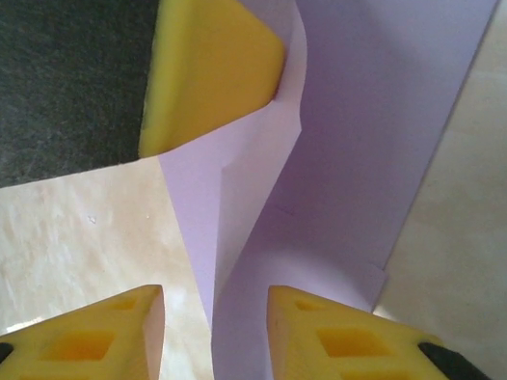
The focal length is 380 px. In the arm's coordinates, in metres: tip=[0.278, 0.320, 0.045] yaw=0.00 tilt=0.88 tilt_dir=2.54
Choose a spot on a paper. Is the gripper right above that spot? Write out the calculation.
Paper: at (392, 3)
Going straight down, the gripper lands at: (291, 275)
Offset right in the image ≈ 0.031 m
Offset up in the image ≈ 0.074 m
Image right, in the arm's axes = (cos(yaw), sin(yaw)) = (cos(0.00), sin(0.00)) = (1.000, 0.000)
Image up, in the arm's axes = (-sin(yaw), cos(yaw)) = (0.000, 1.000)
Move = offset right · image right + offset up · image up = 0.031 · (1.000, 0.000) + 0.074 · (0.000, 1.000) = (0.031, 0.074) m
Goal = tip + move = (0.278, 0.320) + (0.031, 0.074) = (0.309, 0.394) m
Distance to move = √(0.031² + 0.074²) = 0.080 m
Lined up (within 0.02 m)? 0.080 ≥ 0.02, so no
